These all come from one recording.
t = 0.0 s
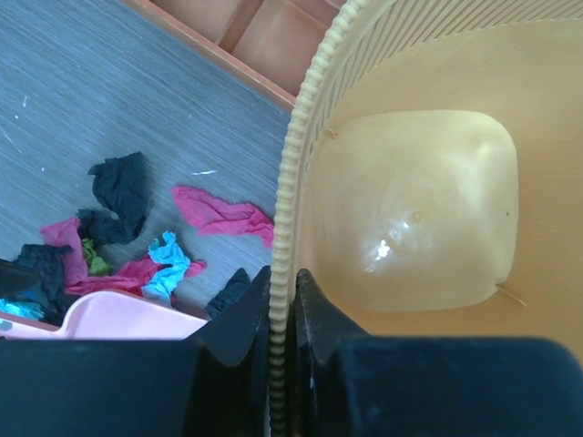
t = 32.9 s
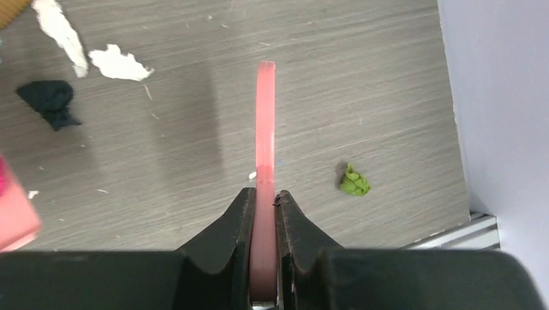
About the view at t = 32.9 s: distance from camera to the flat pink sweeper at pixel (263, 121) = 6.5 inches.
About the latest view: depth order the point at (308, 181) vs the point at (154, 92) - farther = The point at (308, 181).
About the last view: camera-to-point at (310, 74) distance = 15.7 inches.
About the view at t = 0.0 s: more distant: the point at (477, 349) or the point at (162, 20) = The point at (162, 20).
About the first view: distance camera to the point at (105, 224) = 15.1 inches.
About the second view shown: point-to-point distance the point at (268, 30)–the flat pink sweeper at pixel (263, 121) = 9.9 inches.
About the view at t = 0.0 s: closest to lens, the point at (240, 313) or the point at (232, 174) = The point at (240, 313).
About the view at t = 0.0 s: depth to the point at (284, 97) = 13.2 inches.
